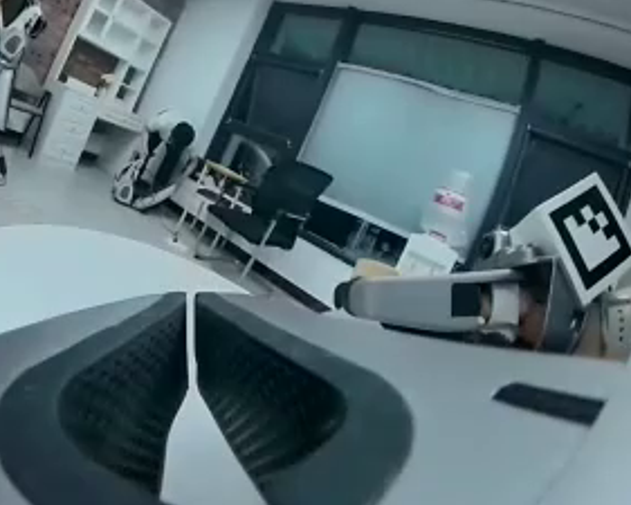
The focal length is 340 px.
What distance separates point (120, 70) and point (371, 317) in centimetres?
378.5

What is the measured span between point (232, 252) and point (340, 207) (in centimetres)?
102.9

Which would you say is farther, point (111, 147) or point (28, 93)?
point (111, 147)

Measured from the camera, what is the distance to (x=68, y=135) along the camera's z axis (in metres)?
2.31

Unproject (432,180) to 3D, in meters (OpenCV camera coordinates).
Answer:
(0.967, -0.538, 2.877)

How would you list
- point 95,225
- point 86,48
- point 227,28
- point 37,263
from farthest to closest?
point 227,28, point 86,48, point 95,225, point 37,263

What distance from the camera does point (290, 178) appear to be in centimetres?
256.1

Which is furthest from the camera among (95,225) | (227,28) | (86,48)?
(227,28)

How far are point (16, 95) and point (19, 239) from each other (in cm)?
312.4

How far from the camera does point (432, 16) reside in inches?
104.48

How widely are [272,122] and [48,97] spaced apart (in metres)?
2.25

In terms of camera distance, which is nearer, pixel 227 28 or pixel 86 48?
pixel 86 48

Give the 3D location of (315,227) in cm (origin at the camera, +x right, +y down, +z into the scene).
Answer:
(0.4, -21.9, 322.3)

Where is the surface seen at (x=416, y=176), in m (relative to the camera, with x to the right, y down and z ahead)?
(0.854, -0.591, 2.917)

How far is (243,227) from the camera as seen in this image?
7.230 ft

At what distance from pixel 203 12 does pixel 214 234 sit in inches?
101.88

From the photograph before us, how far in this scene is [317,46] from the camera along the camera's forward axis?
10.137ft

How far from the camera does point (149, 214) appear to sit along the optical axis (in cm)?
269.9

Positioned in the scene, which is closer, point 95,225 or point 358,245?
point 95,225

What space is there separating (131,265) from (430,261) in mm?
2043

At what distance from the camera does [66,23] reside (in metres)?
2.12

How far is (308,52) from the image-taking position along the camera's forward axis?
10.234 ft

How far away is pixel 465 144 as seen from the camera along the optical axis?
2.77 m
